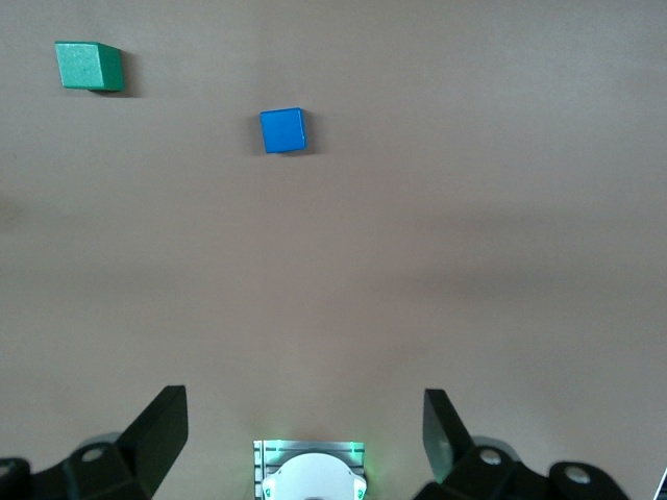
### Where along the depth axis is the point at (3, 145), counting from the camera?
around 0.53m

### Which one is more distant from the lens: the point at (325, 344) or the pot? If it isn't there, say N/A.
N/A

### How far away from the viewer does the blue cube sit? If it isn't there, say N/A.
around 0.49m

